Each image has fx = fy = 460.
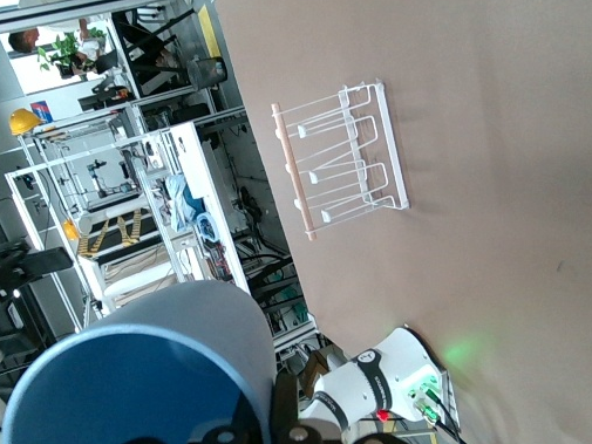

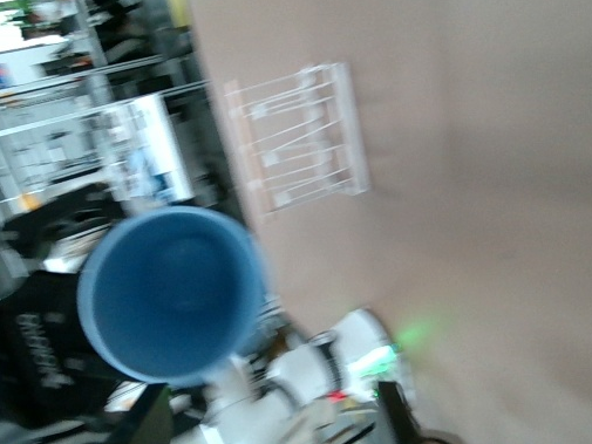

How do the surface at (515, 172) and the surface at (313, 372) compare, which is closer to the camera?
The surface at (515, 172), by the look of it.
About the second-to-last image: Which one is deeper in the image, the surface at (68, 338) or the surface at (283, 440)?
The more distant is the surface at (68, 338).
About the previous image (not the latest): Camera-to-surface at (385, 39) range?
0.718 m from the camera.
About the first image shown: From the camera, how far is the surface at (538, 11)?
Roughly 0.476 m from the viewpoint.
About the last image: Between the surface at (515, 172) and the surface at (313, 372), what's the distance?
~0.558 m
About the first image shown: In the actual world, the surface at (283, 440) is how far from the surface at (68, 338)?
~0.073 m
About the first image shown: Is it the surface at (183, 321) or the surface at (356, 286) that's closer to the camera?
The surface at (183, 321) is closest.
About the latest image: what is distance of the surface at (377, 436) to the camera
That's 0.140 m.
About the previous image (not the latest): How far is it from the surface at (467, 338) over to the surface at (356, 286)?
That's roughly 0.412 m.
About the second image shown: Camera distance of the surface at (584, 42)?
0.413 m or so.
